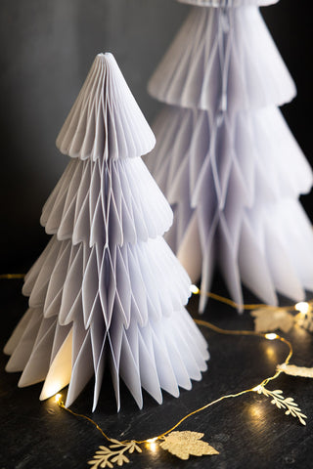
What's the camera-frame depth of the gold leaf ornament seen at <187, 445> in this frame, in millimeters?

Depth: 613 mm.

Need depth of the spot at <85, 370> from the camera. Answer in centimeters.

About 64.5 cm.

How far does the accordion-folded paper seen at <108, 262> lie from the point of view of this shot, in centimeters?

62.9 cm, roughly.

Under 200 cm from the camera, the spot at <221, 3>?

yes

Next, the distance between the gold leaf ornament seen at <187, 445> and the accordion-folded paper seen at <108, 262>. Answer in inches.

I'd say 4.7 in.

